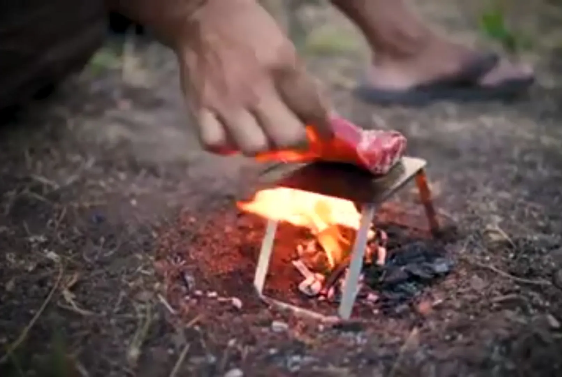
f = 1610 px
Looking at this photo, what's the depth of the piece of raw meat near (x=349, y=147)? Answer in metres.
1.61
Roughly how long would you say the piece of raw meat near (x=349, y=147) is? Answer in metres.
0.15
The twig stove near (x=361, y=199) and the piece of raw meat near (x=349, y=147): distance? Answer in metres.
0.06
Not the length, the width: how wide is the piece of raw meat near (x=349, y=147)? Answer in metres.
0.04
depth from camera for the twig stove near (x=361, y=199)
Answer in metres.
1.58
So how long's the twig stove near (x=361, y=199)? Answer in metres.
0.21
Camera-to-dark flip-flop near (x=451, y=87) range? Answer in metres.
2.25
